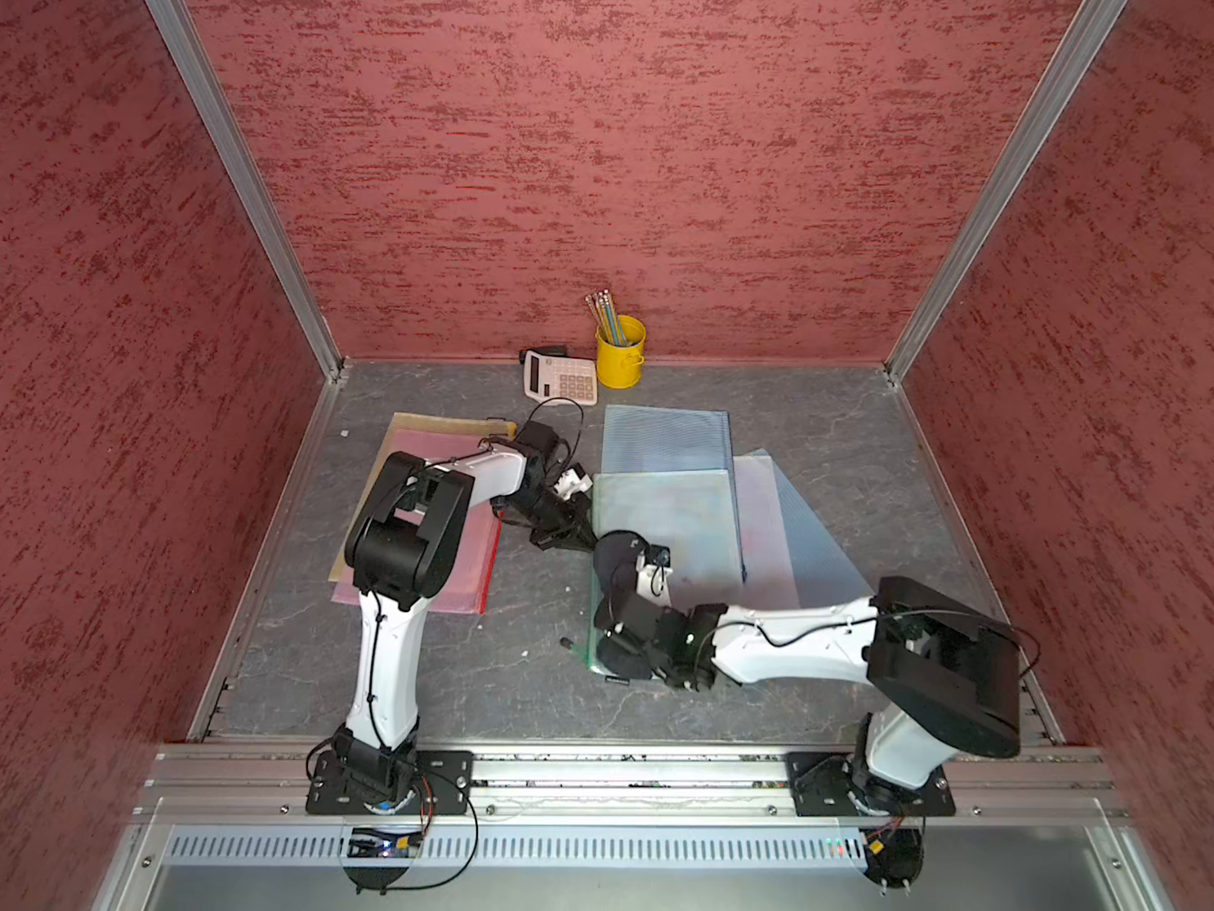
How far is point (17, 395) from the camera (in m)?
0.578
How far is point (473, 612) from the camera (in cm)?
88.8
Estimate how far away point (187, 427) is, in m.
0.820
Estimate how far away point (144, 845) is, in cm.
71.3
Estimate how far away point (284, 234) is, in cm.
102.4
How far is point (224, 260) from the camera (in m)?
0.909
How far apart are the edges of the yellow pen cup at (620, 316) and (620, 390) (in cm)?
14.8
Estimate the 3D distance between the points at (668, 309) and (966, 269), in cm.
52.9
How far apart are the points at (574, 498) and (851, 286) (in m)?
0.664
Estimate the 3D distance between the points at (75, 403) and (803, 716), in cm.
96.9
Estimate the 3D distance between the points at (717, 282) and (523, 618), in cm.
68.1
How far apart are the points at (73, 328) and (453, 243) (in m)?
0.552
